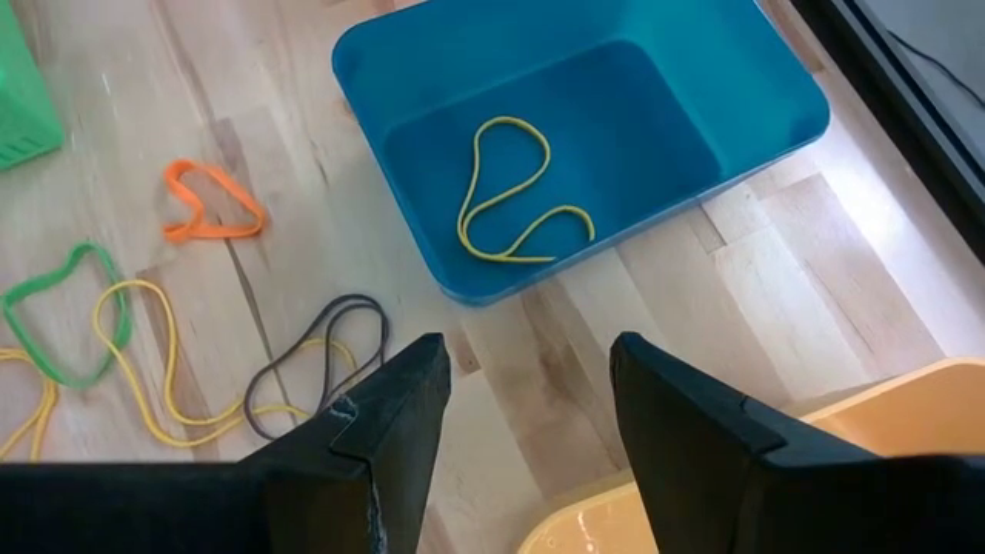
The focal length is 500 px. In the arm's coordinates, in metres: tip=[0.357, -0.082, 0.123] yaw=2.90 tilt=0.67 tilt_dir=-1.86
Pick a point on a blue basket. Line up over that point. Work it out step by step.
Blue basket: at (665, 90)
Spot straight below the gripper: (502, 397)
Error right in the image ≈ 0.093 m
Error up in the image ≈ 0.169 m
Image right, in the arm's axes = (cos(yaw), sin(yaw)) = (cos(2.90), sin(2.90)) = (-0.971, 0.239)
Image up, in the arm's axes = (-sin(yaw), cos(yaw)) = (-0.239, -0.971)
Move = error right × image right + error up × image up = 0.093 × (-0.971, 0.239) + 0.169 × (-0.239, -0.971) = (-0.131, -0.142) m
Target = tip + move = (0.357, -0.082) + (-0.131, -0.142) = (0.226, -0.224) m
Length of the move = √((-0.131)² + (-0.142)²) = 0.193 m
Lined up to begin with (within 0.02 m)? 0.193 ≥ 0.02, so no
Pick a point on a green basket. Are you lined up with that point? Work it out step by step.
Green basket: at (33, 136)
Spot straight below the gripper: (502, 397)
Error right in the image ≈ -0.222 m
Error up in the image ≈ 0.115 m
Image right, in the arm's axes = (cos(yaw), sin(yaw)) = (cos(2.90), sin(2.90)) = (-0.971, 0.239)
Image up, in the arm's axes = (-sin(yaw), cos(yaw)) = (-0.239, -0.971)
Move = error right × image right + error up × image up = -0.222 × (-0.971, 0.239) + 0.115 × (-0.239, -0.971) = (0.188, -0.165) m
Target = tip + move = (0.357, -0.082) + (0.188, -0.165) = (0.545, -0.247) m
Length of the move = √(0.188² + (-0.165)²) = 0.250 m
Lined up (within 0.02 m)? 0.250 ≥ 0.02, so no
